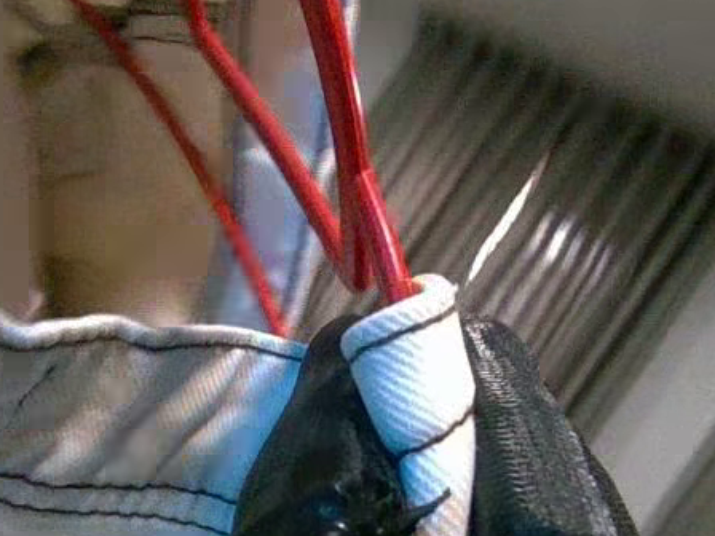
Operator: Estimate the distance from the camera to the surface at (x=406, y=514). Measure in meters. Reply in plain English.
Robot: The range from the camera to the surface at (x=406, y=514) is 0.065m.
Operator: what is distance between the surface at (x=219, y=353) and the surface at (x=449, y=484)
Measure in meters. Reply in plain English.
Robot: The segment joining the surface at (x=219, y=353) and the surface at (x=449, y=484) has a length of 0.040m.
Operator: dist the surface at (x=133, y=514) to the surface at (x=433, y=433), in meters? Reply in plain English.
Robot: As the crow flies, the surface at (x=133, y=514) to the surface at (x=433, y=433) is 0.050m.
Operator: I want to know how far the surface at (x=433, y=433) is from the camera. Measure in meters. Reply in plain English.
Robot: In camera coordinates, the surface at (x=433, y=433) has a depth of 0.068m.
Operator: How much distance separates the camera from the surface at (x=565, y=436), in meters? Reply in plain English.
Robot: The depth of the surface at (x=565, y=436) is 0.062m.
